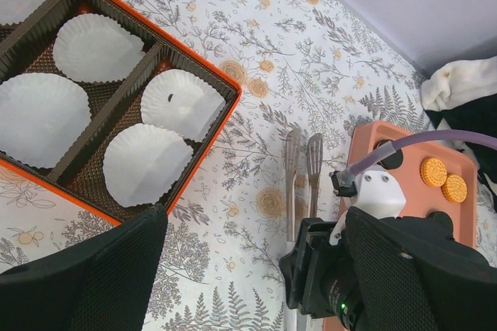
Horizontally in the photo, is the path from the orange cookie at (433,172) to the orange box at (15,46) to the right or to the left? left
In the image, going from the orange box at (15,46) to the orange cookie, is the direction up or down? down
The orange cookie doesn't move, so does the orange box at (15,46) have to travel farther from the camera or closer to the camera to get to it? farther
